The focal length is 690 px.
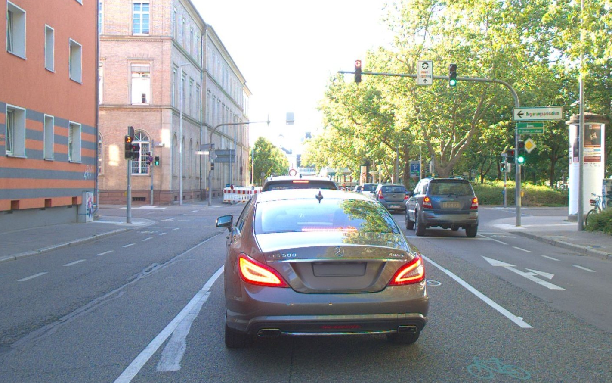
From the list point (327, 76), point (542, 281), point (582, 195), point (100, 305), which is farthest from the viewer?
point (327, 76)

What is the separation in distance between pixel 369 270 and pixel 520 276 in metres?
6.99

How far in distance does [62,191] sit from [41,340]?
57.7 feet

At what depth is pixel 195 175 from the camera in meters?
53.8

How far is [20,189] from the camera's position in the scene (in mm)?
20238

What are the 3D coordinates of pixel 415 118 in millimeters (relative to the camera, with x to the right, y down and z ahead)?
(8365, -5319, 52885)

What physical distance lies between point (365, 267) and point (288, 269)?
0.63 meters

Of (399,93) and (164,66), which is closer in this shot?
(164,66)

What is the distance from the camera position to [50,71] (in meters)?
22.5

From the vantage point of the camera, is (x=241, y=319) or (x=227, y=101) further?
(x=227, y=101)

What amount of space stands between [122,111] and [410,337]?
133ft

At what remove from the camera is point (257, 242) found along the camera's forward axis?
229 inches

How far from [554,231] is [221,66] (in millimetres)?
49127

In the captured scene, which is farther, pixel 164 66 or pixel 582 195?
pixel 164 66

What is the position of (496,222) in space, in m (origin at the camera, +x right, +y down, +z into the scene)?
(7.72, 1.22, 28.02)

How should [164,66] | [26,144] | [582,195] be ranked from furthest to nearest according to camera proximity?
[164,66]
[582,195]
[26,144]

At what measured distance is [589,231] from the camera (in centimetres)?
2128

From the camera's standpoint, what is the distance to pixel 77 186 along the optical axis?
25.2 meters

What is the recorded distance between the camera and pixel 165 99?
44289 mm

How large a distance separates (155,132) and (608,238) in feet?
103

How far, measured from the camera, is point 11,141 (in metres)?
20.6

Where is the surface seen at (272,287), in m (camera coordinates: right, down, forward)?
(-0.27, 0.73, 5.63)

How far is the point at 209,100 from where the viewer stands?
195 feet
